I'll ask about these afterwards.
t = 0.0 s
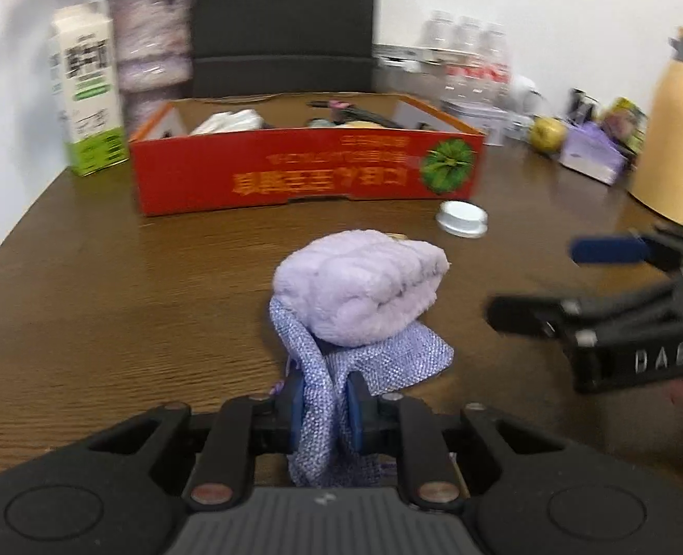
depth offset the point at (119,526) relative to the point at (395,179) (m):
-0.304
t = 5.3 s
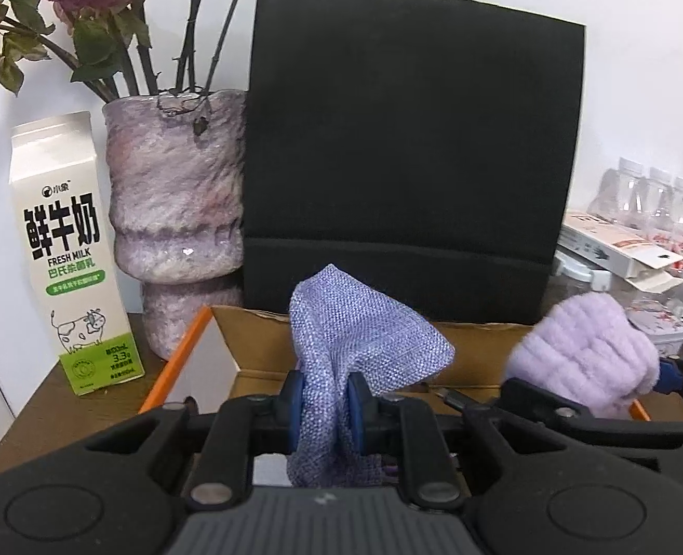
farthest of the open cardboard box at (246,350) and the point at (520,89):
open cardboard box at (246,350)
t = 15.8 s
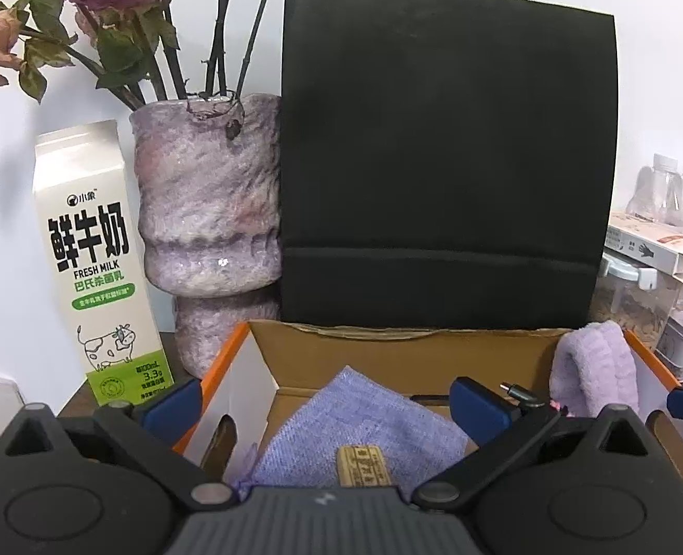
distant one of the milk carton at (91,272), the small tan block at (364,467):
milk carton
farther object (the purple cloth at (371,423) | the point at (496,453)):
purple cloth at (371,423)
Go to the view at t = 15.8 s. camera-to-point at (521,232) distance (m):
0.262
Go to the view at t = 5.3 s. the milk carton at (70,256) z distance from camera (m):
0.237
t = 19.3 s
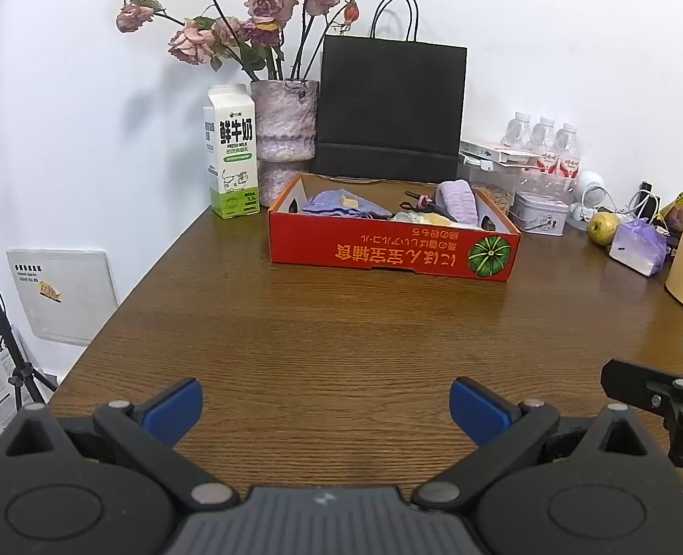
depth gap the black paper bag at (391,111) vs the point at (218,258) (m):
0.110
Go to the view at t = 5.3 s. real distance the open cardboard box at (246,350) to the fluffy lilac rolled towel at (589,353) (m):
0.259
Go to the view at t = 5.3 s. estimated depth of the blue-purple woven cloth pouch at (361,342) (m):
0.164
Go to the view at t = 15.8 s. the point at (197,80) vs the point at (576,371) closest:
point at (576,371)
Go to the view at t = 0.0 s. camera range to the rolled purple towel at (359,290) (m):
0.152
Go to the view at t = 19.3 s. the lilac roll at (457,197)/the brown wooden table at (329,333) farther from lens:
lilac roll
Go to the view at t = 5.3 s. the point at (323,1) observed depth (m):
0.222
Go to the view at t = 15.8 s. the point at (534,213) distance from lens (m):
0.255
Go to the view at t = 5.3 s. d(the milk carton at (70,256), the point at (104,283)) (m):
0.036
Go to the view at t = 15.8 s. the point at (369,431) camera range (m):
0.200
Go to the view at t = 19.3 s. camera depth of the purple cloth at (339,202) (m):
0.538
